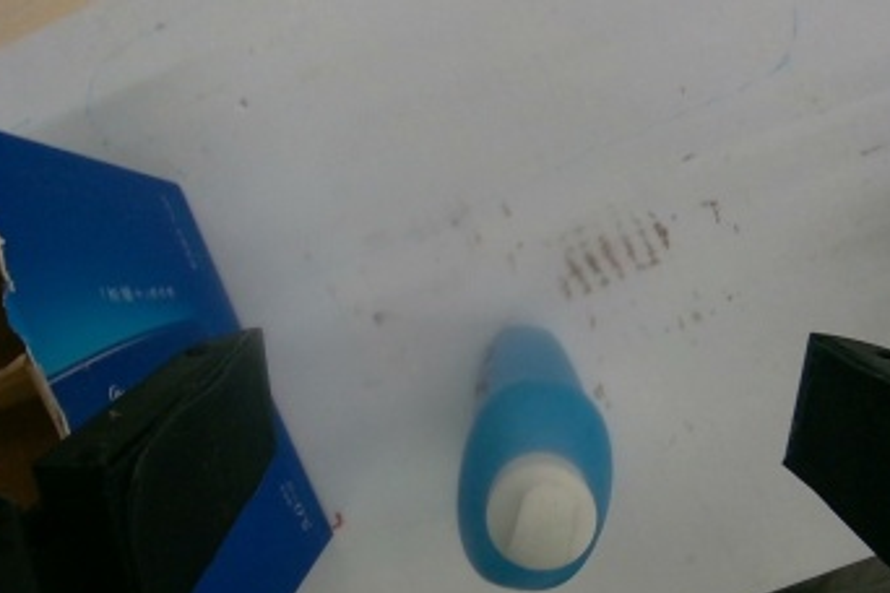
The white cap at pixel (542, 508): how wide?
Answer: 3.2 cm
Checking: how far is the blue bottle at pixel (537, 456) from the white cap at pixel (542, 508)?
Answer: 1.6 cm
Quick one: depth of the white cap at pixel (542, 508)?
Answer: 16.5 cm
